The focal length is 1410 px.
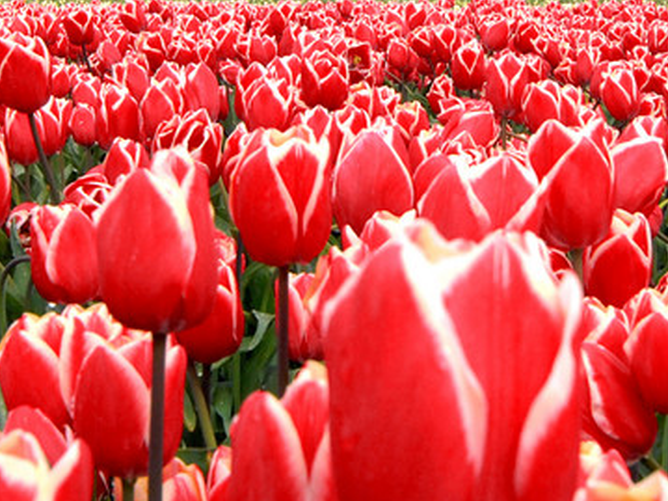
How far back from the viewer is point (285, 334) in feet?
5.35

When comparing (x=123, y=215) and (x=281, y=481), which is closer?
(x=281, y=481)

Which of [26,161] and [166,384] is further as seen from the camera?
[26,161]

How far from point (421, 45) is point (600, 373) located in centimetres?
493

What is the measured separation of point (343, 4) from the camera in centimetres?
931

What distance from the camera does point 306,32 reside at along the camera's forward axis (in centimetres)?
714

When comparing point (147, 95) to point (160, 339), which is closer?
point (160, 339)

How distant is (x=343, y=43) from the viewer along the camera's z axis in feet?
19.3

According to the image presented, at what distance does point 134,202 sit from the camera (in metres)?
1.17

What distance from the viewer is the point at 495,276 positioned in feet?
2.20

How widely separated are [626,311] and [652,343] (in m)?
0.27

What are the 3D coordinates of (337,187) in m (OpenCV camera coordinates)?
(0.01, -0.08, 1.80)

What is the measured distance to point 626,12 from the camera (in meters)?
10.7

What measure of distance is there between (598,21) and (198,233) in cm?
908

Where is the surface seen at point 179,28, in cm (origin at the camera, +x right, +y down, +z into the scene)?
(-73, -105, 667)

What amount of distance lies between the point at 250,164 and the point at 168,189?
362mm

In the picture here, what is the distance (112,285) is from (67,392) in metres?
0.21

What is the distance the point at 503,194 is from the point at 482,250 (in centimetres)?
92

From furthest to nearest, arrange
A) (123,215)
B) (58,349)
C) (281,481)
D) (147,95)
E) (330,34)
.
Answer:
(330,34)
(147,95)
(58,349)
(123,215)
(281,481)

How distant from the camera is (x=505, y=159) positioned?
1.55 m

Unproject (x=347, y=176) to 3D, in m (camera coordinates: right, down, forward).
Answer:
(0.02, -0.10, 1.78)

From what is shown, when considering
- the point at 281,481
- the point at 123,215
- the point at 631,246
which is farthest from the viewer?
the point at 631,246

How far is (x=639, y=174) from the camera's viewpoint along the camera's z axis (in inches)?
81.0
